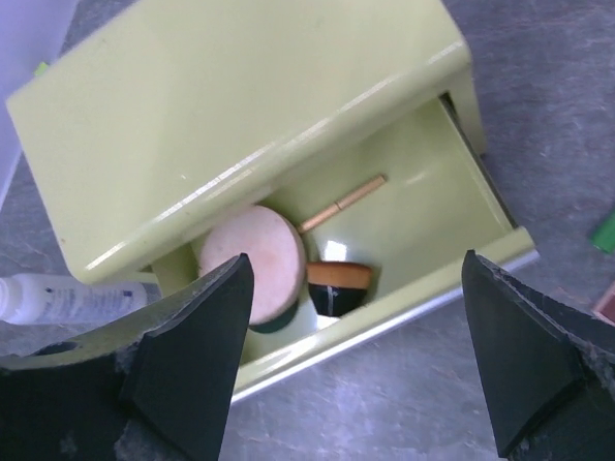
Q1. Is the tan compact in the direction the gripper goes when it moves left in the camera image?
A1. yes

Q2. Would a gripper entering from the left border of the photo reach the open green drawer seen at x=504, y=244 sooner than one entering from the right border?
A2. no

